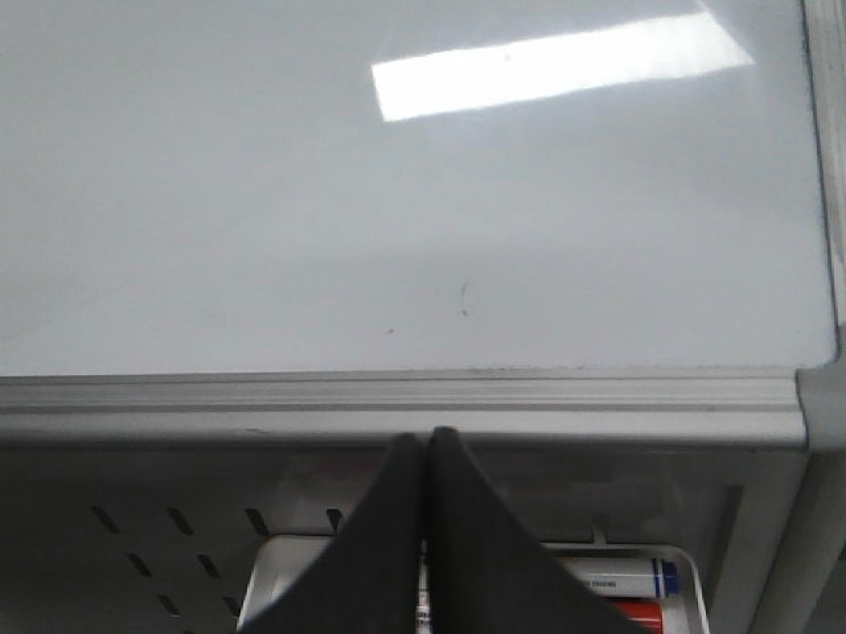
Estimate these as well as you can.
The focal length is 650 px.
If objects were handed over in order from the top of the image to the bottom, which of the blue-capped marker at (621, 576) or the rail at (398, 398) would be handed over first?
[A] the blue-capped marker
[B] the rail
B
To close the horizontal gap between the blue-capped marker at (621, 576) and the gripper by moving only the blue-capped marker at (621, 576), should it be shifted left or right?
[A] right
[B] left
B
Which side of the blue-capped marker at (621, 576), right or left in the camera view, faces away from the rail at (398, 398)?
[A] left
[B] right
B
